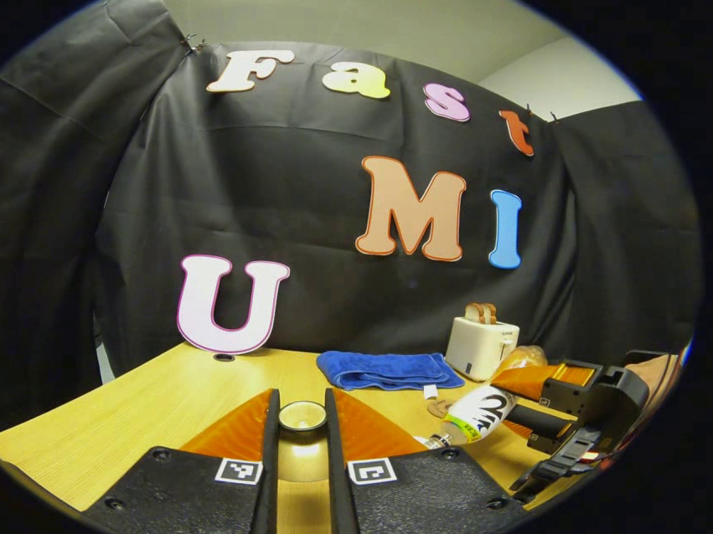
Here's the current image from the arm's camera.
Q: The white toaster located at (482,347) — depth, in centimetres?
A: 58.4 centimetres.
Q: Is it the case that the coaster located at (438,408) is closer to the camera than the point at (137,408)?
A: No.
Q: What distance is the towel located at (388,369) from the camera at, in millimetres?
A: 578 millimetres.
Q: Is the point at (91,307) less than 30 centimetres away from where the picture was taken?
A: No.
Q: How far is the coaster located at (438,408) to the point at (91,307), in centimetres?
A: 87.9 centimetres.
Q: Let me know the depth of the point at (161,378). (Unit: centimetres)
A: 35.6 centimetres.
